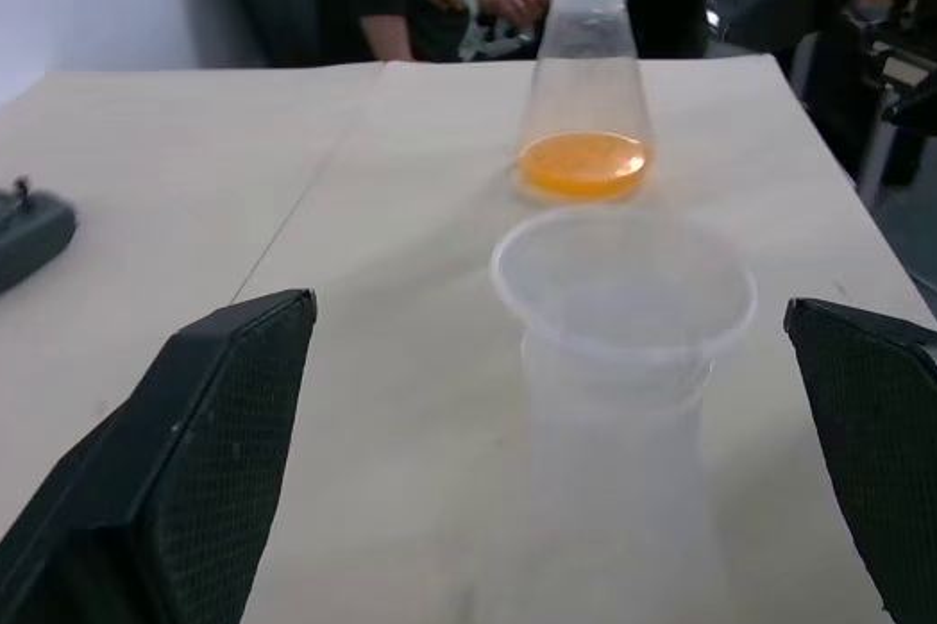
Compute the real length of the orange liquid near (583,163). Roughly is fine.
9 cm
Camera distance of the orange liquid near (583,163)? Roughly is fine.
49 cm
